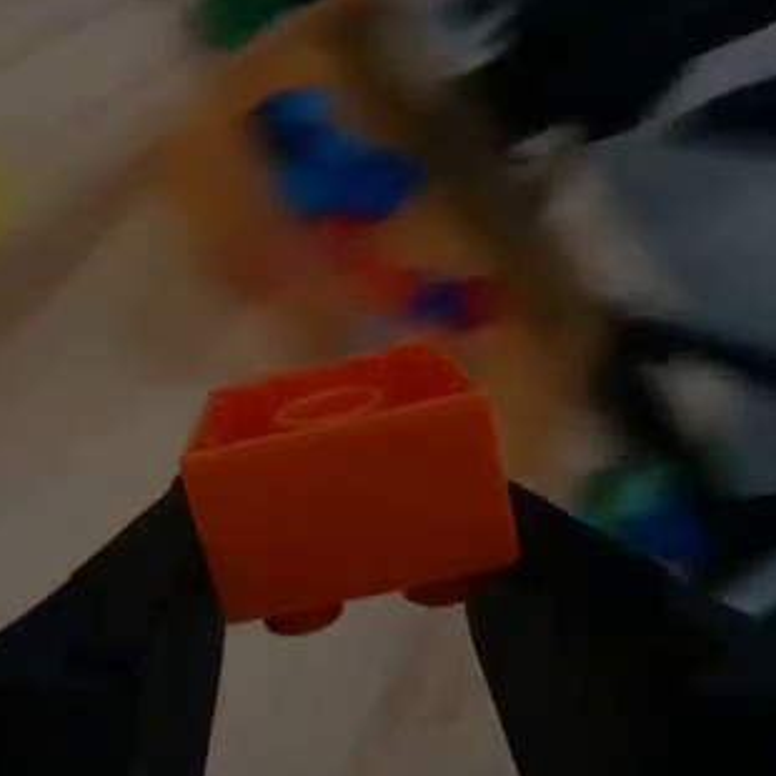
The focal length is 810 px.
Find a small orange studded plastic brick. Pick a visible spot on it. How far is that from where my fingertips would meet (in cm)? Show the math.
Where the fingertips would meet: at (348, 514), depth ≈ 11.0 cm
Small orange studded plastic brick: at (344, 461), depth ≈ 8.2 cm
Ahead = object depth − fingertip depth = 8.2 − 11.0 = -2.8 cm
Right of the fingertips ≈ -0.3 cm
Down from the fingertips ≈ -1.0 cm
Distance = √(ahead² + right² + down²) = √((-2.8)² + (-0.3)² + (-1.0)²) = 3.0 cm
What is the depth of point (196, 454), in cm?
8.3
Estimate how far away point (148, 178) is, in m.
0.394
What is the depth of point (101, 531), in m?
0.329
